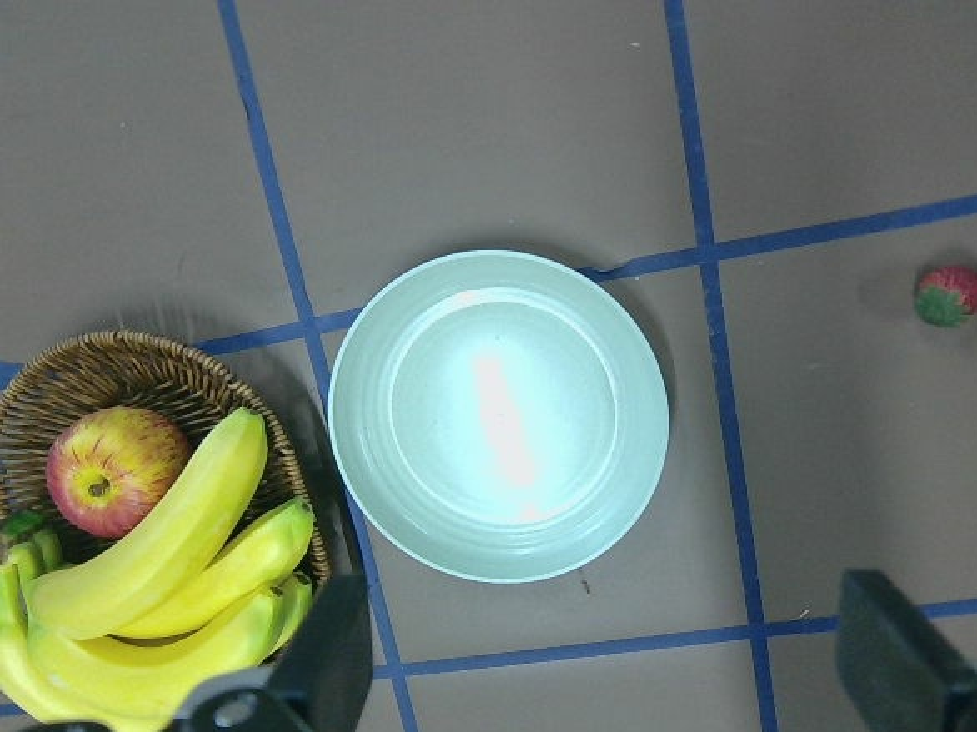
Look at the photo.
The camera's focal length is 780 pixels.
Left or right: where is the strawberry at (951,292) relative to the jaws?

right

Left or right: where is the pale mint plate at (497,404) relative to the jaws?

left

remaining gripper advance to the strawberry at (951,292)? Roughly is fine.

0.26 m

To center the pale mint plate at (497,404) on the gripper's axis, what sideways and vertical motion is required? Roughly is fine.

0.05 m to the left and 0.03 m down

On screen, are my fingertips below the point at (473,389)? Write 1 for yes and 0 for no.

1

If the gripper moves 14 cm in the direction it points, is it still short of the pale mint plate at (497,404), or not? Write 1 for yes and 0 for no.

1

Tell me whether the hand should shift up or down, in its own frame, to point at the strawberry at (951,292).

up

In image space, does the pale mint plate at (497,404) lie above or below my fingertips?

above

